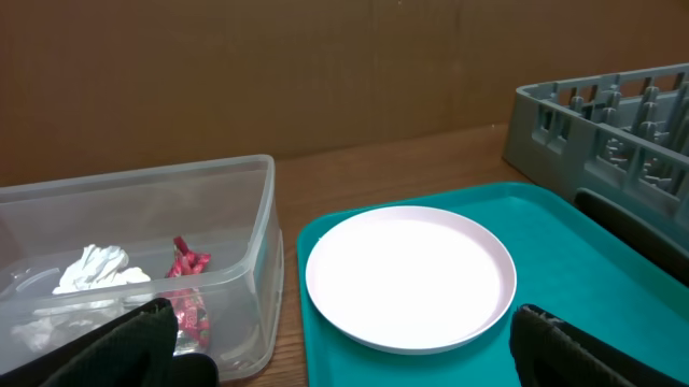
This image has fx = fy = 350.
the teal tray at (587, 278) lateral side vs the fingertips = Right.
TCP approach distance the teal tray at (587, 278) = 18 centimetres.
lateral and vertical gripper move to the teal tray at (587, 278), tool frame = Right: 22 centimetres, down: 13 centimetres.
